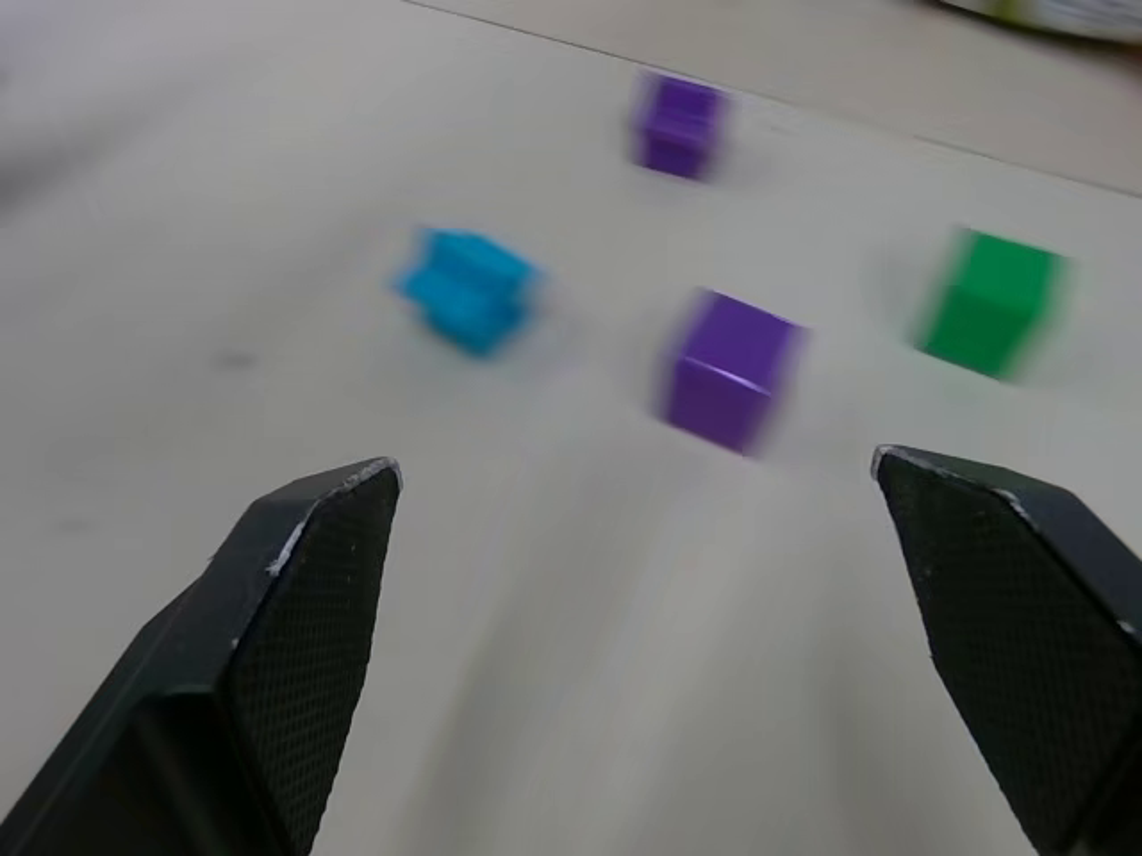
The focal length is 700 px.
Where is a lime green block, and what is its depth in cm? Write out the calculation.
Pixel: (1001, 284)
Opposite edges: (968, 365), (1018, 243)
Apparent size = √((1018 − 968)² + (365 − 243)²) = 132 px
True size ≈ 3.8 cm
Depth = focal length × true size / apparent size = 700 × 3.8 / 132 = 20.2 cm
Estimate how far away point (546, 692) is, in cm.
14.2
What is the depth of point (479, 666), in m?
0.144
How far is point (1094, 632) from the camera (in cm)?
6.0
